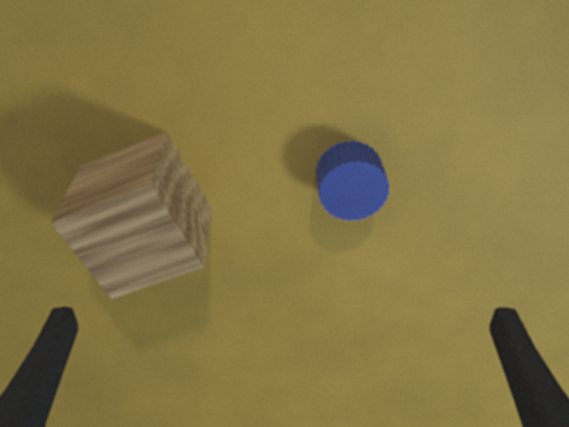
Q1. Give the depth of the cap at x=351, y=181 relative to the camera. Give it in cm. Leave out the unit.
A1. 23.6

Q2. Does the cube at x=135, y=217 appear closer to the camera than the point at x=86, y=426 in this picture?
A2. Yes

Q3. What depth does the camera see the point at x=328, y=209 at, in cm? Leave out the unit.
A3. 24.4

Q4. camera to the point at x=279, y=241 distance pls
Give it in cm. Leave out the unit.
A4. 27.6

Q5. Depth of the point at x=177, y=222 from the viewer, in cm? Leave out the unit.
A5. 21.7

Q6. Depth estimate for the point at x=463, y=98, please. Give it in cm. Leave out the unit.
A6. 23.5

Q7. Guess how far the point at x=478, y=273 is from the lens. Give it in cm. Leave out the unit.
A7. 29.2

